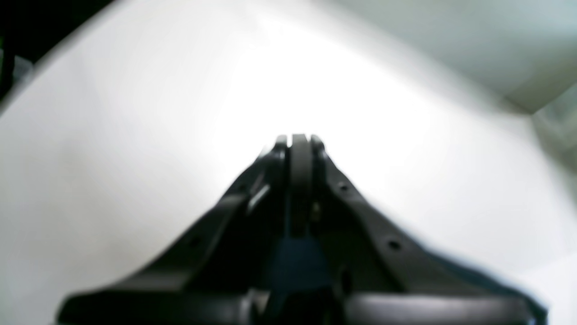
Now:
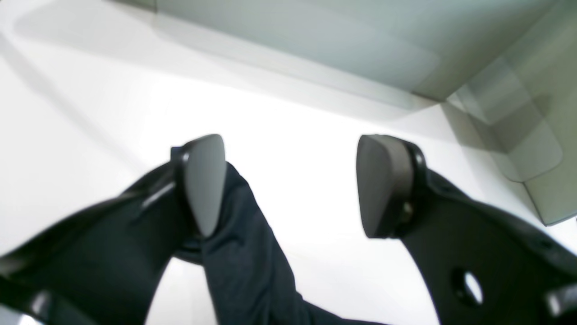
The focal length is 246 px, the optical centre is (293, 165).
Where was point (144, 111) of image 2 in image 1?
[298, 58]
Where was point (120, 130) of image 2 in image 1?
[285, 64]
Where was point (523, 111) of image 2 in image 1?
out of view
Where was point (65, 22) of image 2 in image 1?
out of view
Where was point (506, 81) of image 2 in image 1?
out of view
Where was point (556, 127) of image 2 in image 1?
out of view
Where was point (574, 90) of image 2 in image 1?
out of view
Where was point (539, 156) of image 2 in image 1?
out of view
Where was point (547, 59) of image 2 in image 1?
out of view
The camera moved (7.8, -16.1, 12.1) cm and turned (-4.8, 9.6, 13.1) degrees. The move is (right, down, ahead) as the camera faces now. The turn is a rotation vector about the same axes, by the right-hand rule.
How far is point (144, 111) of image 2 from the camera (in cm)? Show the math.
In image 1: (298, 58)
Lens distortion: small
Corrected for the turn = (298, 58) rotated by (4.8, -9.6, -13.1) degrees = (228, 37)
Parallax in x = 228 - 144 = 84 px
Pixels from centre = 228 - 293 = -65 px
Depth = (focal length * move right - pixels from centre * move ahead) / parallax = (246 * 7.8 - (-65) * 12.1) / 84 = (1918.8 - (-786.5)) / 84 = 2705.3 / 84 = 32.2 cm
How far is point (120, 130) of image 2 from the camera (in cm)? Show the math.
In image 1: (285, 64)
Lens distortion: small
Corrected for the turn = (285, 64) rotated by (4.8, -9.6, -13.1) degrees = (215, 46)
Parallax in x = 215 - 120 = 95 px
Pixels from centre = 215 - 293 = -78 px
Depth = (focal length * move right - pixels from centre * move ahead) / parallax = (246 * 7.8 - (-78) * 12.1) / 95 = (1918.8 - (-943.8)) / 95 = 2862.6 / 95 = 30.1 cm
